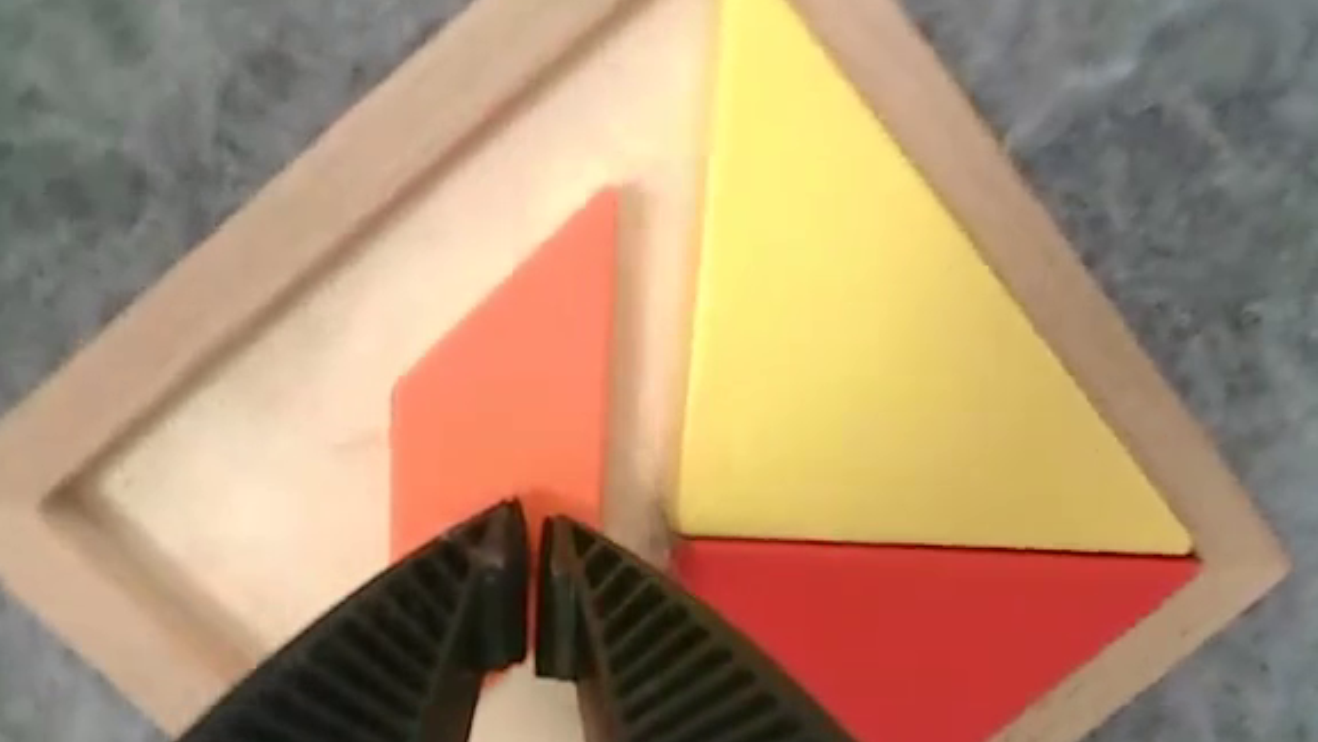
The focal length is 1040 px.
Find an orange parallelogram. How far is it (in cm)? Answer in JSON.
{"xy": [518, 399], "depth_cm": 12.6}
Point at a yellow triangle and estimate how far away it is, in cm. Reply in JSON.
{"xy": [884, 376], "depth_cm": 12.9}
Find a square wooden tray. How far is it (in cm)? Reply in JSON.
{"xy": [289, 216], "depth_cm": 12.0}
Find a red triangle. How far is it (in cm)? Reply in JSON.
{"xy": [930, 628], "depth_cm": 13.5}
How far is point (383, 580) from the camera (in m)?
0.106
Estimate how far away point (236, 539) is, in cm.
13.2
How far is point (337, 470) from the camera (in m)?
0.131
